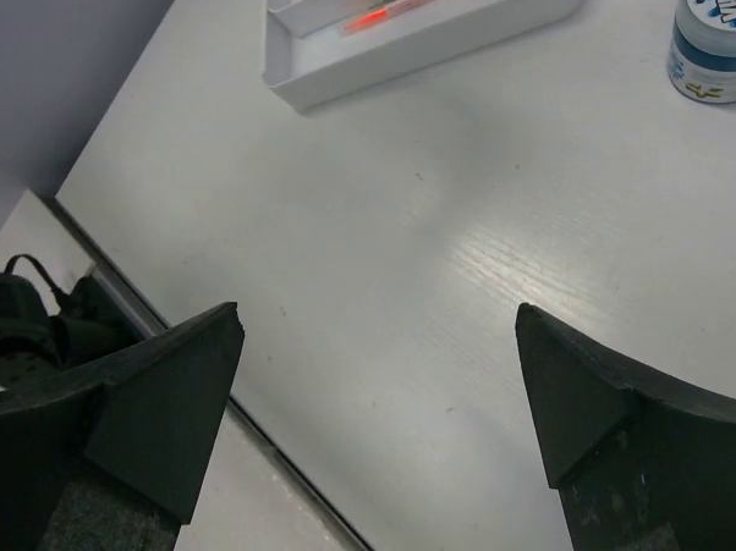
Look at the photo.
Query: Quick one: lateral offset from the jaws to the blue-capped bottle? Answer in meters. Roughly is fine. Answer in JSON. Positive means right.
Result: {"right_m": 0.18}
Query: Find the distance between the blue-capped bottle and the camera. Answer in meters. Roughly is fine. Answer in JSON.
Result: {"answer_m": 0.26}
